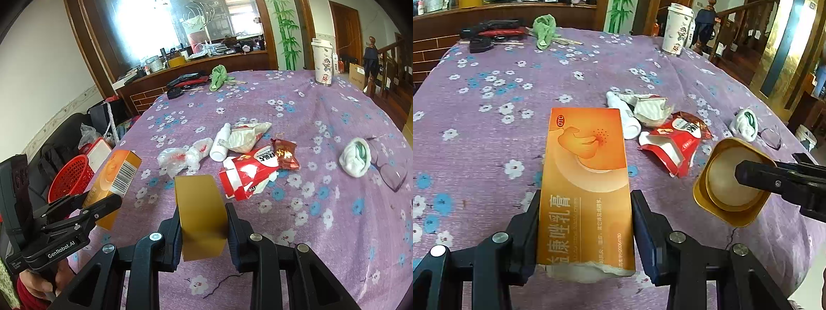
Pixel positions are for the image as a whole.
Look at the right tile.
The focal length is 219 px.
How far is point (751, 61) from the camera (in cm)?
223.8
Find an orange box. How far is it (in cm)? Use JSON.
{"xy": [587, 180], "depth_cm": 11.1}
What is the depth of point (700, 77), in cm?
54.0
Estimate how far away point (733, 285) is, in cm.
4.9
